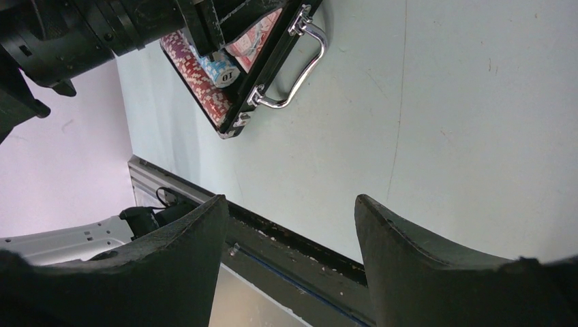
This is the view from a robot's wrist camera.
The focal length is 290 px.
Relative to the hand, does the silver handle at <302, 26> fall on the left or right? right
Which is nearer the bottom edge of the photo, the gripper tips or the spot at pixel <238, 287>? the spot at pixel <238, 287>
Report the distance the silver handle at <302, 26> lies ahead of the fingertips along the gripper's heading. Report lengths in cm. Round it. approx. 21 centimetres
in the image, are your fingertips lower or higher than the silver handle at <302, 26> lower
